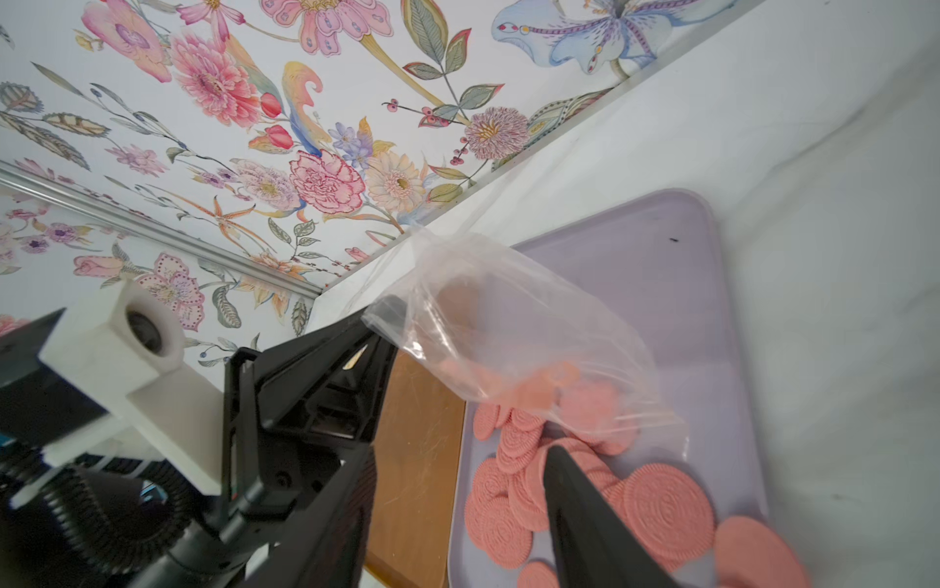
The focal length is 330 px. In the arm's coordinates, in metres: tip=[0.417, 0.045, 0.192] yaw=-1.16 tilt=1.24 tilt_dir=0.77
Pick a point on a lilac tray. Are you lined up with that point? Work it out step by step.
Lilac tray: at (641, 256)
Going straight down, the gripper lands at: (666, 503)
Offset right in the image ≈ 0.031 m (measured parallel to the ground, though from here the point appears left of the landing spot)
Offset up in the image ≈ 0.156 m
Image right, in the arm's axes = (cos(yaw), sin(yaw)) = (cos(-1.16), sin(-1.16)) = (0.399, -0.917)
Image up, in the arm's axes = (-sin(yaw), cos(yaw)) = (0.917, 0.399)
Move = offset right * image right + offset up * image up = 0.031 * (0.399, -0.917) + 0.156 * (0.917, 0.399) = (0.155, 0.034) m
New position = tip + move = (0.417, 0.045) + (0.155, 0.034) = (0.572, 0.079) m
Length of the move = sqrt(0.155^2 + 0.034^2) = 0.159 m
Lined up (within 0.02 m)? 0.159 >= 0.02, so no
